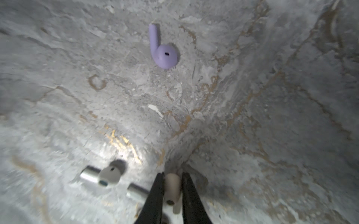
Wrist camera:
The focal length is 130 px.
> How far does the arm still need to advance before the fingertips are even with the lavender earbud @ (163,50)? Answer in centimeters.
The lavender earbud @ (163,50): 3.1 cm.
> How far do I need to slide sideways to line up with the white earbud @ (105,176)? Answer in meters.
Roughly 0.047 m to the left for the white earbud @ (105,176).
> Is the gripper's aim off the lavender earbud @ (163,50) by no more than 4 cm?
no
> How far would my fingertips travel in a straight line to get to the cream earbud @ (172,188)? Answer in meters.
Distance is 0.006 m.
